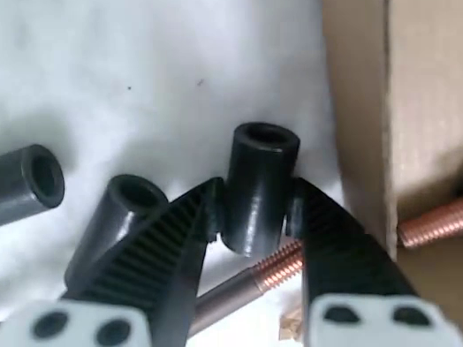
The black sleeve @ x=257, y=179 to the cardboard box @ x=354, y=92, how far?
Looks like 37mm.

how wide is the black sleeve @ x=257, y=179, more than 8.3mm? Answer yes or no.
Yes

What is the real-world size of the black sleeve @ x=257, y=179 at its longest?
That's around 42mm.

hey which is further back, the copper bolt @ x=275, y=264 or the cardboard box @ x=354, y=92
It's the copper bolt.

